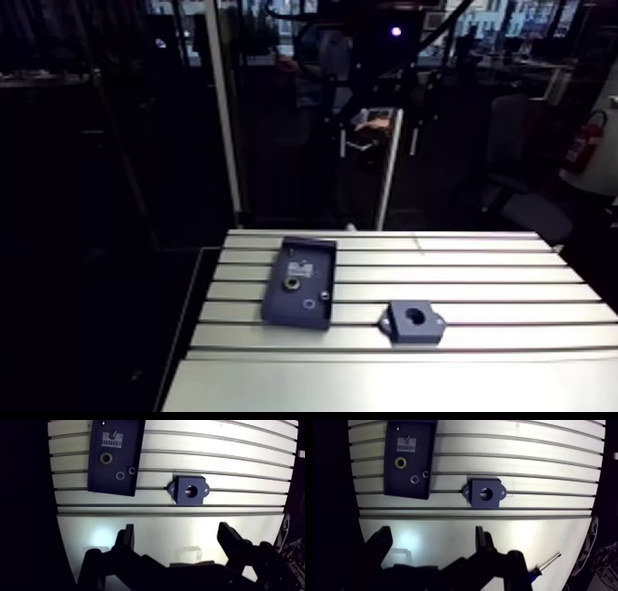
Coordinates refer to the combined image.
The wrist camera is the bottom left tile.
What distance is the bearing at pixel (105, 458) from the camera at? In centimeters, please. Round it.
~42 cm
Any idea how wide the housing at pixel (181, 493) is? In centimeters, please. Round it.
~8 cm
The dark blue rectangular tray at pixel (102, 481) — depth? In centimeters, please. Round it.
~45 cm
